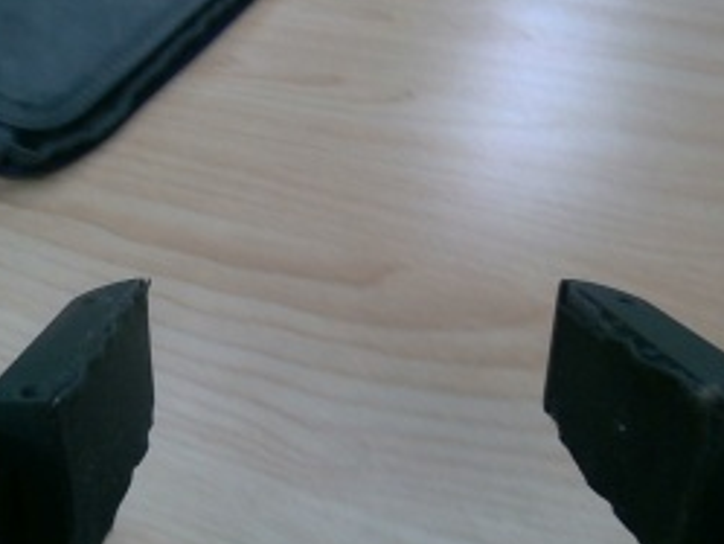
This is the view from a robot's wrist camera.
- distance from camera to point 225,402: 19cm
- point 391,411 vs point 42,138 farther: Point 42,138
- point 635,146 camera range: 27cm
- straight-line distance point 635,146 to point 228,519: 21cm
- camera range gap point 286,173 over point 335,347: 5cm
